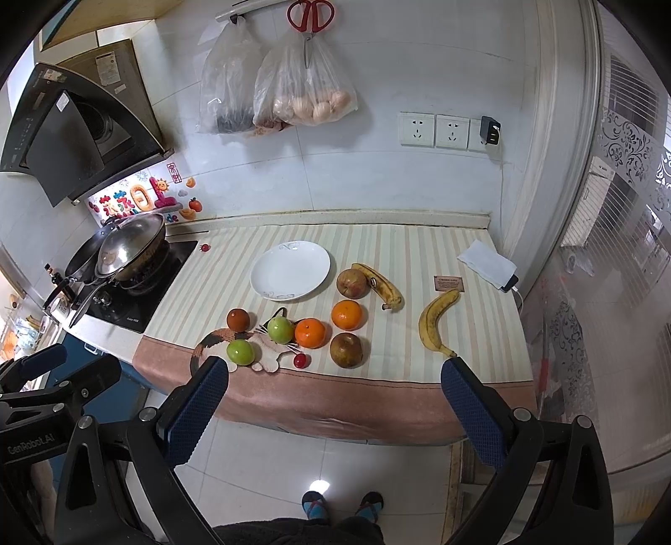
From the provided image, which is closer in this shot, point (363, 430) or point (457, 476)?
point (363, 430)

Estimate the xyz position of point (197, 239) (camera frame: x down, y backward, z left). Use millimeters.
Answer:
(-170, -866, 506)

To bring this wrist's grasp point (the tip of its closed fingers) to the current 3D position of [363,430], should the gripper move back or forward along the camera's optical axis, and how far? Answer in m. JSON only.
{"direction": "forward", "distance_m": 0.313}

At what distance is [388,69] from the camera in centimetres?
42.3

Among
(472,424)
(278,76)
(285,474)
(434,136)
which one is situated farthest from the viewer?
(285,474)

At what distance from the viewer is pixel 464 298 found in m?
0.547

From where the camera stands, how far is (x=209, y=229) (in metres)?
0.885

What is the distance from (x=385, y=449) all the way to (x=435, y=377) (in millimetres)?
793

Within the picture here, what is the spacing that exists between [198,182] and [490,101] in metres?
0.899

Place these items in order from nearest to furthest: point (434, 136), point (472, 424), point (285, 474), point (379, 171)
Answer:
point (472, 424) → point (434, 136) → point (379, 171) → point (285, 474)

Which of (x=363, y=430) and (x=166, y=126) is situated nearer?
(x=363, y=430)

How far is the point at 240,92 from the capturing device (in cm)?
41.8

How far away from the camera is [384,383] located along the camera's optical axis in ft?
1.475

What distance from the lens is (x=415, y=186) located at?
660 mm

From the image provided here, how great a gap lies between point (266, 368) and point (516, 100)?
85.8cm

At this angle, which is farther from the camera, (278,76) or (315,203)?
(315,203)

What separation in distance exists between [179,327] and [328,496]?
3.130 feet

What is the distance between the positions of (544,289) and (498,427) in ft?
2.428

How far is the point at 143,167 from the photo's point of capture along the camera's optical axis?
0.592 meters

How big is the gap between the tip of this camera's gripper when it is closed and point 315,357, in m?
0.394

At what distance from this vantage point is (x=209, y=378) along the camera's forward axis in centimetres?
9.3

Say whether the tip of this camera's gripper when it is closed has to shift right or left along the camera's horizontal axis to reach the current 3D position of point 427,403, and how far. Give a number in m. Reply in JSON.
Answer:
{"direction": "right", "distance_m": 0.169}

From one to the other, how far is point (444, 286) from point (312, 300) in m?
0.316

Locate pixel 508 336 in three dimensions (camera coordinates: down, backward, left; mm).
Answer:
(112, -462, -382)

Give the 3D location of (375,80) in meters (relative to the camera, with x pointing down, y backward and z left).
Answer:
(-0.466, -0.451, -0.098)

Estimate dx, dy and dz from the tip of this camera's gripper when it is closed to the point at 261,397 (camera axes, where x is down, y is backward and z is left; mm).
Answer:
(183, -329, 142)

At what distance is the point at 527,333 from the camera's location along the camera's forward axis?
2.181 feet
